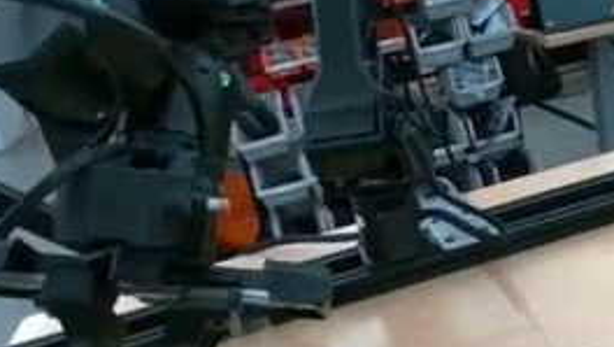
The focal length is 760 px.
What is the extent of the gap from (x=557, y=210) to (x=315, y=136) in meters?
0.225

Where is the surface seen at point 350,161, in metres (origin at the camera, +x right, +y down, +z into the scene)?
(0.036, -0.009, 0.599)

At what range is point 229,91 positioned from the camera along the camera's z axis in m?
0.422

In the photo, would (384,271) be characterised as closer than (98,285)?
No

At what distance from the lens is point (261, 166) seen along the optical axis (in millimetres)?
2178

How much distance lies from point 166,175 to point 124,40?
66mm

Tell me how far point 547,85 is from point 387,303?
111.44 inches

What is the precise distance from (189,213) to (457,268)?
1.055ft

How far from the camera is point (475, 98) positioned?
220.8 centimetres

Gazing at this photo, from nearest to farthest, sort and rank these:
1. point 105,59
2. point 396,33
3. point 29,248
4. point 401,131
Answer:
point 105,59 → point 29,248 → point 401,131 → point 396,33

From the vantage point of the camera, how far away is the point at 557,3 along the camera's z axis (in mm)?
2092

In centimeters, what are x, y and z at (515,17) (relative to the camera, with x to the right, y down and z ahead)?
(62.2, -46.7, 222.2)

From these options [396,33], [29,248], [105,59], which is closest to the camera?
[105,59]

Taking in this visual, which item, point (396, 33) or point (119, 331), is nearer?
point (119, 331)

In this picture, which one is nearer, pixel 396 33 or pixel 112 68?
pixel 112 68

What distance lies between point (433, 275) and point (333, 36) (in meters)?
0.208

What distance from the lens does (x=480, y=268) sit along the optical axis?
0.611 metres

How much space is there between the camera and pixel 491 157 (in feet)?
7.327

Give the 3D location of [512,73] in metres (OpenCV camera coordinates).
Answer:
(0.612, -0.300, 2.199)

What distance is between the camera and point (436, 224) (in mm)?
654

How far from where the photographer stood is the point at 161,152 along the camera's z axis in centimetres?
38.5

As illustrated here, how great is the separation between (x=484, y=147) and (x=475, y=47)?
29.7 centimetres

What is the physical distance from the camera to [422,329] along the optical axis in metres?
0.540
